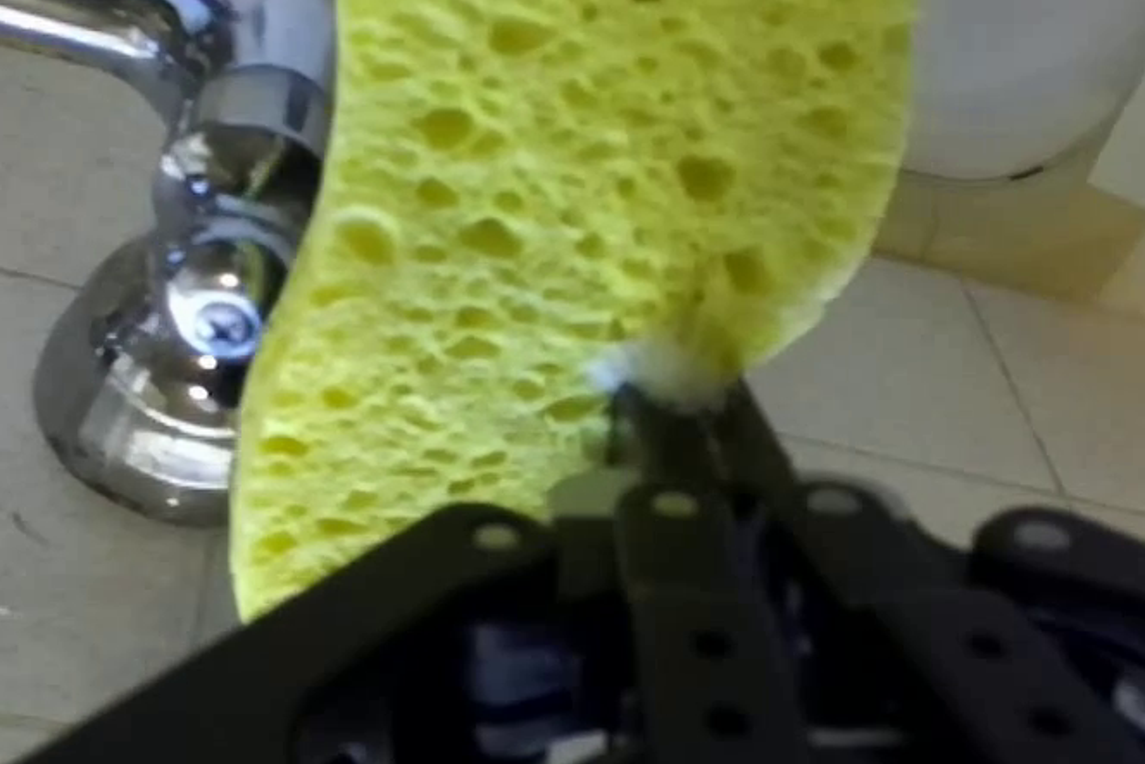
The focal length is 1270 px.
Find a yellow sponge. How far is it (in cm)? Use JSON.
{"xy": [607, 90], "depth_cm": 13.7}
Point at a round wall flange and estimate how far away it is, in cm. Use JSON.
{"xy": [142, 382], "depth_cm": 25.2}
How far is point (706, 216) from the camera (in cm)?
14.2
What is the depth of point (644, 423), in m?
0.15
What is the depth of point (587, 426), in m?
0.15
